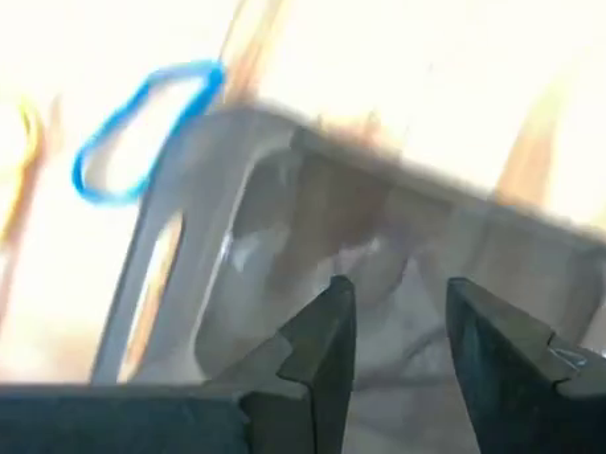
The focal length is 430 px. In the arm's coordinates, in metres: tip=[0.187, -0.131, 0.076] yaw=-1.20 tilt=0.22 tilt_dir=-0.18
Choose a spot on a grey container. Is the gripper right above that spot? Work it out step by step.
Grey container: at (335, 216)
Going straight down, the gripper lands at: (364, 231)
Error right in the picture ≈ -0.012 m
Error up in the picture ≈ 0.007 m
Picture right, in the arm's axes = (cos(yaw), sin(yaw)) = (cos(-1.20), sin(-1.20)) = (0.362, -0.932)
Picture up, in the arm's axes = (-sin(yaw), cos(yaw)) = (0.932, 0.362)
Move = error right * picture right + error up * picture up = -0.012 * (0.362, -0.932) + 0.007 * (0.932, 0.362) = (0.002, 0.014) m
New position = tip + move = (0.187, -0.131) + (0.002, 0.014) = (0.189, -0.117) m
Distance to move = sqrt(0.002^2 + 0.014^2) = 0.014 m
Lined up (within 0.02 m)? 0.014 < 0.02, so yes
